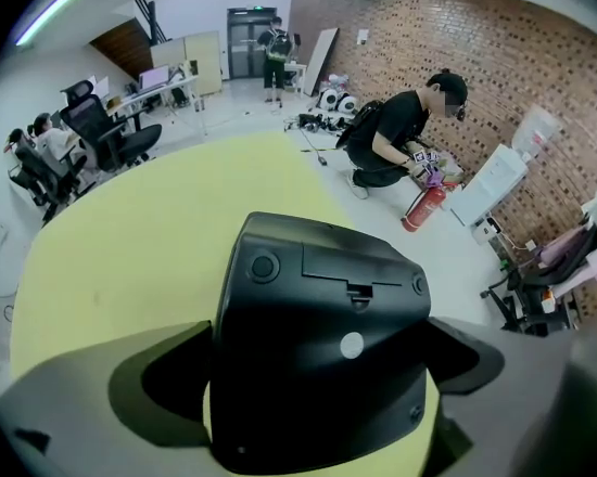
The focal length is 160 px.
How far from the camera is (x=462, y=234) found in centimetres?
112.0

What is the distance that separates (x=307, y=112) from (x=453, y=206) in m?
2.657

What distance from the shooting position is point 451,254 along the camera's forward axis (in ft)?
3.305

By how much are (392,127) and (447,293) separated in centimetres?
116.7

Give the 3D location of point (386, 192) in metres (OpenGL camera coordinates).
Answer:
(0.813, 0.440, -1.363)

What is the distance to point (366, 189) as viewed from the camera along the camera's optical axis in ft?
4.280

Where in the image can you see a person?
[406,137]

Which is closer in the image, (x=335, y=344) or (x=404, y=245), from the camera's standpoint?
(x=335, y=344)

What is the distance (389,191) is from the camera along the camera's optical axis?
1.375 metres

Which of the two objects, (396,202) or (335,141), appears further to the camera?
(335,141)

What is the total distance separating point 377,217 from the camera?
118.8 cm

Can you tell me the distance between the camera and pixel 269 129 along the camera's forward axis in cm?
194.8

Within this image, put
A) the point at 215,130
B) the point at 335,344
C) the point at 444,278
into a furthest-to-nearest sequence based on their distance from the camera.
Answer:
the point at 215,130 → the point at 444,278 → the point at 335,344

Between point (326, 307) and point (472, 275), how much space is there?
5.388 ft

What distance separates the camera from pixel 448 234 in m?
1.117

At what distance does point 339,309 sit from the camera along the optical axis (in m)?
0.085

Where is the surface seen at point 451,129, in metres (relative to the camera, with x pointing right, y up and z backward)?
(1.732, 1.330, -1.229)

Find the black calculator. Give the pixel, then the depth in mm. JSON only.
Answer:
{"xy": [319, 330], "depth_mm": 86}

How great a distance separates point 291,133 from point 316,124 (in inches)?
14.45
